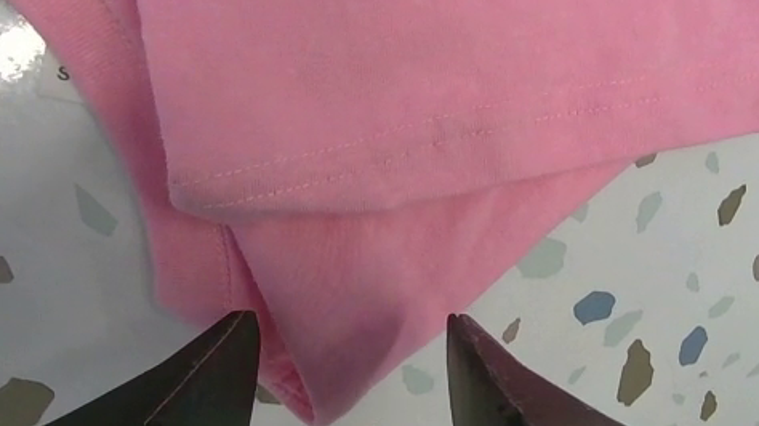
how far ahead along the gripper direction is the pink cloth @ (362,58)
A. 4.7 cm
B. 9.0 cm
A
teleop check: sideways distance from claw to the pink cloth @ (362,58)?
right by 0.3 cm
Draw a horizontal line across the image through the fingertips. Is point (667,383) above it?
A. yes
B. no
B
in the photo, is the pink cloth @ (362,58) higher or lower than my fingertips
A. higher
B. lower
A
